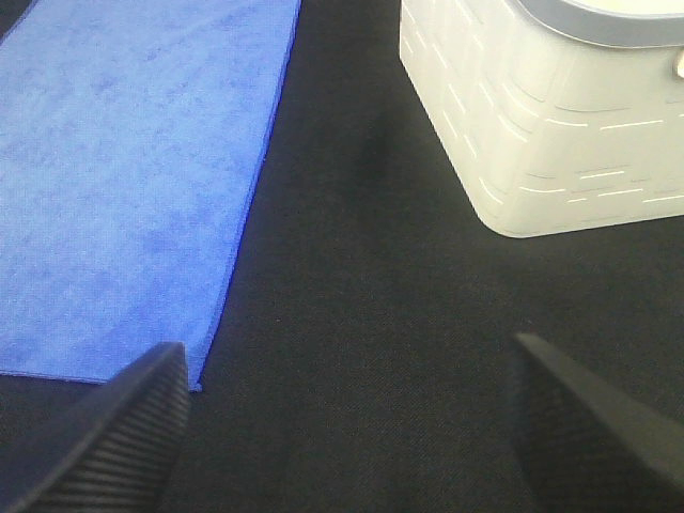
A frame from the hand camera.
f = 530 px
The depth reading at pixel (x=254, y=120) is 54.3 centimetres.
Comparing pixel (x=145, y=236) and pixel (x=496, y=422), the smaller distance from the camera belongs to pixel (x=496, y=422).
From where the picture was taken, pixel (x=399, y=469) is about 33.9 centimetres away.
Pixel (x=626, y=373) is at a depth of 37.9 centimetres.
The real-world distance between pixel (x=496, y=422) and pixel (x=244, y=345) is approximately 18.2 centimetres.
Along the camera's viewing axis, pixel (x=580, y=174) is 37.1 centimetres out.
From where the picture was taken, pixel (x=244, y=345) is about 38.9 centimetres away.
